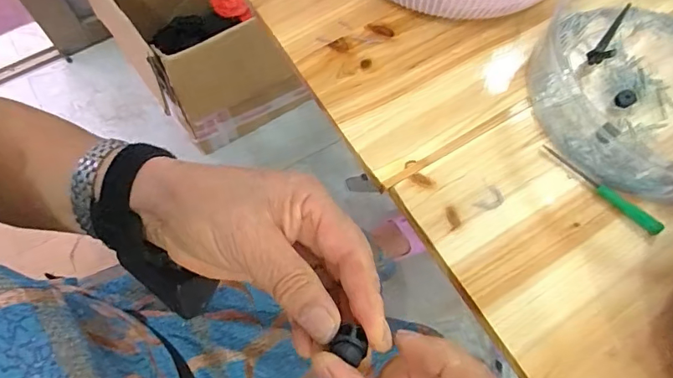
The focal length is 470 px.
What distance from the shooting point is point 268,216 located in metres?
0.23

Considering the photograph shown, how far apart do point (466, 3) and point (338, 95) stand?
12.6cm

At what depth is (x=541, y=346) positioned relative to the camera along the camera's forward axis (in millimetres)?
318

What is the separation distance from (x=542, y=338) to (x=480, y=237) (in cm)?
7.7

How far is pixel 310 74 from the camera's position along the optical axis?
0.40 meters

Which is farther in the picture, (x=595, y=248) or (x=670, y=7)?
(x=670, y=7)

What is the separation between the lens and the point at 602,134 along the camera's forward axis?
0.37m

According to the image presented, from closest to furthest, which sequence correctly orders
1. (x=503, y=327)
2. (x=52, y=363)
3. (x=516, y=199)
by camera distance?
(x=52, y=363) < (x=503, y=327) < (x=516, y=199)

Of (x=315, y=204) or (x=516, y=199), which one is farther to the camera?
(x=516, y=199)

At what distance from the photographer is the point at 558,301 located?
33.2 centimetres

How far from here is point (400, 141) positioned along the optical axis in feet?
1.24

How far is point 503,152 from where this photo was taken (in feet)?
1.24

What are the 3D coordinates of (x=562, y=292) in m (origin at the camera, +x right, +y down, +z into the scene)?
(0.157, 0.071, 0.335)

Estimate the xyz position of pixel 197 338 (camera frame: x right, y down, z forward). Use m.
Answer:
(-0.134, 0.143, 0.453)

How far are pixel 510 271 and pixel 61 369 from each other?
28.0 cm

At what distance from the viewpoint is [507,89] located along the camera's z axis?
1.321ft

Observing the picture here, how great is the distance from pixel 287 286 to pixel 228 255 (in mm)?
32

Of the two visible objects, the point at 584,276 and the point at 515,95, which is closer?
the point at 584,276

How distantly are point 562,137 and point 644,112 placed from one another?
73 mm

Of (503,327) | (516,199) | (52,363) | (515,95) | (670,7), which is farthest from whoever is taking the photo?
(670,7)

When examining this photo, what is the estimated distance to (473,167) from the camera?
372mm

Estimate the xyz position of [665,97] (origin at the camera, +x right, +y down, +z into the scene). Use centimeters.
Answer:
(26.5, -7.4, 38.9)

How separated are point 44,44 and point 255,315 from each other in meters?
1.26
